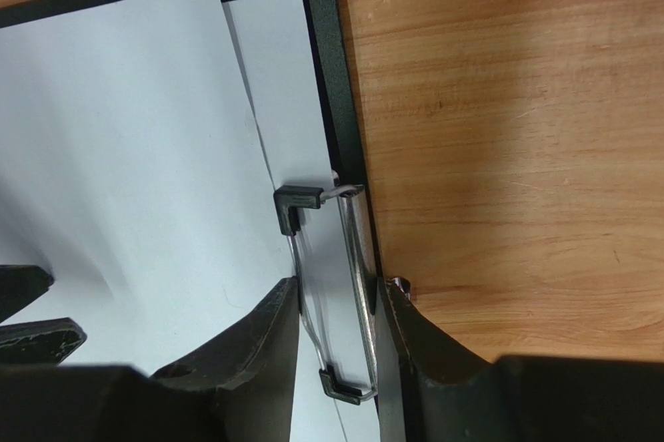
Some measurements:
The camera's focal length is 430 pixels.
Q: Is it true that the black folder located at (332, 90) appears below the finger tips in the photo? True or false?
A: False.
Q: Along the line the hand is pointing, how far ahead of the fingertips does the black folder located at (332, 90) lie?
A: 2.6 centimeters.
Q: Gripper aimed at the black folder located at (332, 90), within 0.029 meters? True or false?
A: False.
